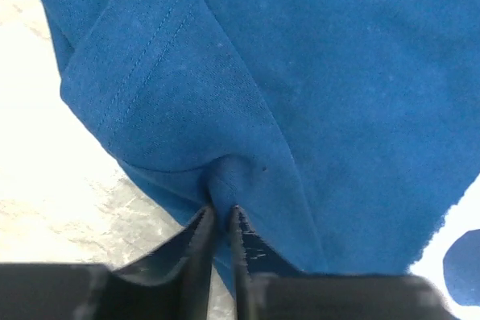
With 2 cm more along my pointing direction, would I still be short of the cloth at pixel column 326, row 106? Write 1 for yes and 0 for no.
1
right shift needed to reach the cloth at pixel column 326, row 106? Write 1 for yes and 0 for no.
1
